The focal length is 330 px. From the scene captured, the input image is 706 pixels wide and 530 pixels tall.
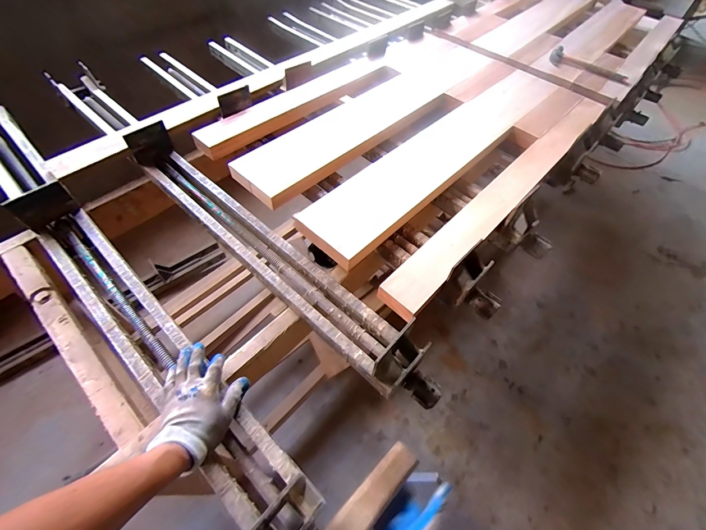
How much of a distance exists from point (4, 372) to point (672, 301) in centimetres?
305.9

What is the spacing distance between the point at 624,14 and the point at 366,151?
1.65 meters

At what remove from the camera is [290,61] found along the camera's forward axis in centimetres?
117.9

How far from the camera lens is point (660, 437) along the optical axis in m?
1.27

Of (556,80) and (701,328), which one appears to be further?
(701,328)

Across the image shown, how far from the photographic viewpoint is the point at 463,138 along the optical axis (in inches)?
39.42

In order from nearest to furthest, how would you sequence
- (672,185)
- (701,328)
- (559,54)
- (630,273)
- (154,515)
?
(154,515) < (559,54) < (701,328) < (630,273) < (672,185)

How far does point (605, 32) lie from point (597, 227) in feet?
3.18

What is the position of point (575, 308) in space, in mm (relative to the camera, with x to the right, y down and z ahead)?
(1035, 202, 1525)

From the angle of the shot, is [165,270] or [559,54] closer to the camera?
[559,54]

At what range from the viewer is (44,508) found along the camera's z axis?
0.33m

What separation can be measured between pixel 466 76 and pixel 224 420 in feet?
4.35

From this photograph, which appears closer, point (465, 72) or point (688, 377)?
point (465, 72)

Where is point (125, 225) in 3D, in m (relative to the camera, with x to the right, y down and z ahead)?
(-0.707, -0.121, 1.018)

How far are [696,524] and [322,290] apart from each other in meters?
1.48

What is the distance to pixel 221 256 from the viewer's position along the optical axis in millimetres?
1776

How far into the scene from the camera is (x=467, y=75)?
1219 millimetres

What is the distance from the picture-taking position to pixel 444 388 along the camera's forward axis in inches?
54.40

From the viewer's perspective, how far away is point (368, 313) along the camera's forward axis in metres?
0.69

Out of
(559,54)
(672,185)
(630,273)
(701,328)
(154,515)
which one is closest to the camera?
(154,515)

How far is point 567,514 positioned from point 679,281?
1299 mm

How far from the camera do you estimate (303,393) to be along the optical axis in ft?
3.89

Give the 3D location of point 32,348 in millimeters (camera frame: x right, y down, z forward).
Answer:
(-1427, 373, 1459)
